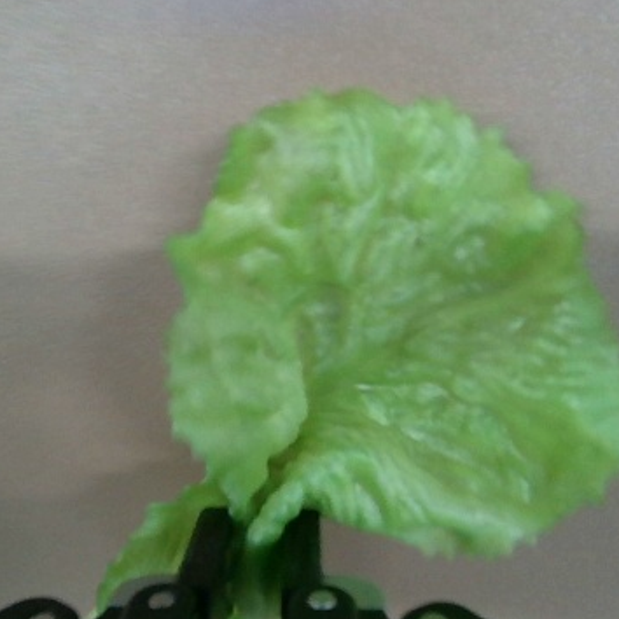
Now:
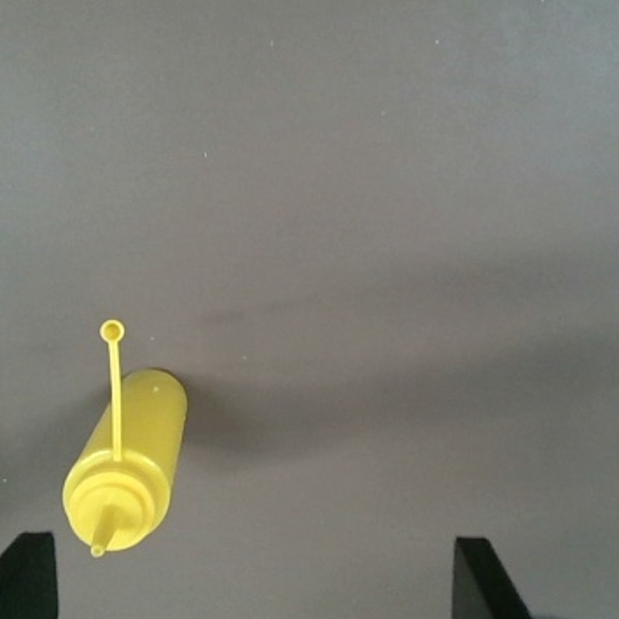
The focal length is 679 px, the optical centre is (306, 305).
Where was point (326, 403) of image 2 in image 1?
[28, 515]
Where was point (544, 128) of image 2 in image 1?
out of view
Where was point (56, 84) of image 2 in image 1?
out of view
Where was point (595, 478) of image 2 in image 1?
out of view
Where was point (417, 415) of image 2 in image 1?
hidden
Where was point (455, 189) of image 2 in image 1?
[403, 14]
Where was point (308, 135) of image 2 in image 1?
out of view
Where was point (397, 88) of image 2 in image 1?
out of view
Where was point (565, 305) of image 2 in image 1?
out of view
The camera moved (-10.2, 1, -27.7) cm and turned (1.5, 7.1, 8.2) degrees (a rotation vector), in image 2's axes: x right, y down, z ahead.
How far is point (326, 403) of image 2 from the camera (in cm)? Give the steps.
In image 1: (28, 515)
Lens distortion: small
Corrected for the turn = (28, 515) rotated by (-1.5, -7.1, -8.2) degrees = (-42, 594)
Shift in x = -42 - 326 = -368 px
Pixels from centre = -42 - 306 = -348 px
Depth = (focal length · move right - pixels from centre · move ahead) / shift = (679 · (-10.2) - (-348) · (-27.7)) / (-368) = (-6925.8 - 9639.6) / (-368) = -16565.4 / (-368) = 45.0 cm
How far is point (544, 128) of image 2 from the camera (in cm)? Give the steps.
In image 1: out of view, so can't triangulate
Depth by eye ≈ 43.6 cm
